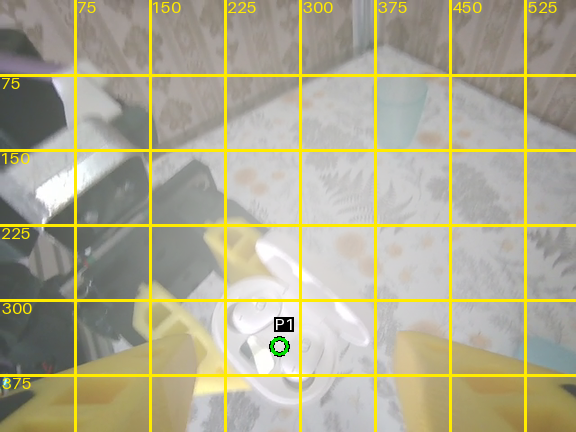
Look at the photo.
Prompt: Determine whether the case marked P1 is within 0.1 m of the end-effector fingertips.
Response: Yep.

